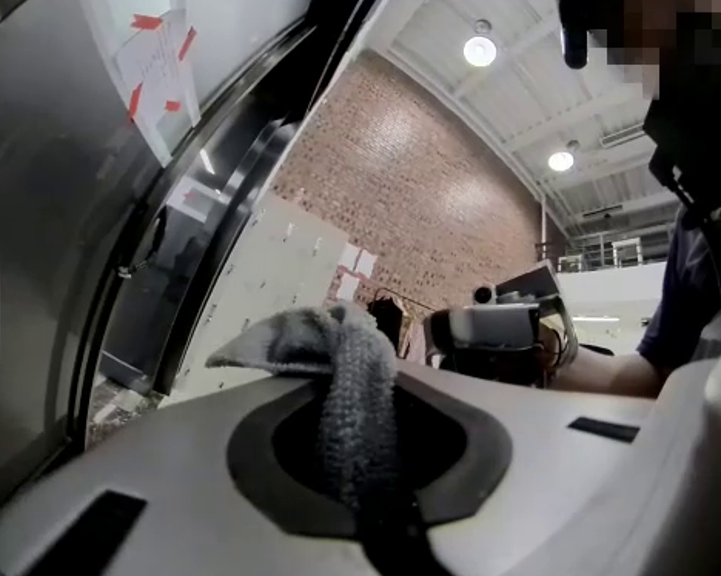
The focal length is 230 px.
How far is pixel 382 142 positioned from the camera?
2.701m

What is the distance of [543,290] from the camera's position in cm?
18.1

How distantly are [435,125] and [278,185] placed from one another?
282.6 cm

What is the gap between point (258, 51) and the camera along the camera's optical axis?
2.097ft

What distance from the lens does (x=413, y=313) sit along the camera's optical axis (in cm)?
278.0

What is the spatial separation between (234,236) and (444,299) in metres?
2.573

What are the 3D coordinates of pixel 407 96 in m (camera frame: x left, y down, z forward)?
(-0.808, -3.067, 2.947)

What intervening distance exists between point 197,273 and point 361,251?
5.370ft

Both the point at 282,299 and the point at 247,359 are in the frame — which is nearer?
the point at 247,359

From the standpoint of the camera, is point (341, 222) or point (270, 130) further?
point (341, 222)

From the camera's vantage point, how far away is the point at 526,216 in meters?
4.063

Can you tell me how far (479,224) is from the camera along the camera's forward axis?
3.411m

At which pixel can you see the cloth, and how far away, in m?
(345, 396), 0.083 m

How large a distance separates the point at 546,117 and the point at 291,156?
4529mm

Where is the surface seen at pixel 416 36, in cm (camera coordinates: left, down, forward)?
(-101.8, -412.2, 245.1)

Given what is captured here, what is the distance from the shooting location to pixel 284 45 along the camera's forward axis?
714mm

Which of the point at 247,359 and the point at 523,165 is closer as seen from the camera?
the point at 247,359

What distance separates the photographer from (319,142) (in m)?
2.337
